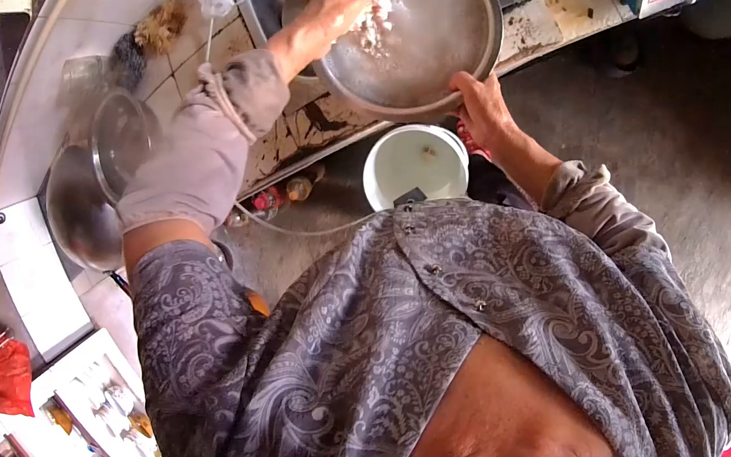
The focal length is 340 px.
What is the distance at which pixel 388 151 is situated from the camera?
1.453 m

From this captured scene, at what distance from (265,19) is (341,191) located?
901 millimetres

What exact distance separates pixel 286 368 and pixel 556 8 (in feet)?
2.277

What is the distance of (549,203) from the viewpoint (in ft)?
1.154

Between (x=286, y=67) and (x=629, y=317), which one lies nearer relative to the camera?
(x=629, y=317)

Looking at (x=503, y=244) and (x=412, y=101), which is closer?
(x=503, y=244)

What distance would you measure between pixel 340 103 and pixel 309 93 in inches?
2.26

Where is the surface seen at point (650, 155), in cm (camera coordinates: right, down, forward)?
(118.9, -27.1, 103.6)

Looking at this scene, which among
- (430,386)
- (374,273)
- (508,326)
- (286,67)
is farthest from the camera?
(286,67)

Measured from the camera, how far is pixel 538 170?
35.1 cm

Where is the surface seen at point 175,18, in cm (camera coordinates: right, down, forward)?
(-39.5, -40.6, 51.3)

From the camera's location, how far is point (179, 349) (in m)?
0.183

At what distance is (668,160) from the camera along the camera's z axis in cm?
100.1

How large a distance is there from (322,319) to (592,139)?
4.346 ft

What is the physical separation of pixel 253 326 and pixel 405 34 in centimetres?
39.2

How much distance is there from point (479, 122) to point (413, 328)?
271 mm

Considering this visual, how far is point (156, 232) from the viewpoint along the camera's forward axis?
243 mm

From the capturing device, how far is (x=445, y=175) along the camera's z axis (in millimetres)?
1194

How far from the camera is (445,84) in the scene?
16.36 inches

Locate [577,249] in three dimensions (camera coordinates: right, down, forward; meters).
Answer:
(0.172, 0.021, 0.240)

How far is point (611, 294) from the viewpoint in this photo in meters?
0.200

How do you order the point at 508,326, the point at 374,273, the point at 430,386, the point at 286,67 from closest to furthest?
the point at 430,386 → the point at 508,326 → the point at 374,273 → the point at 286,67
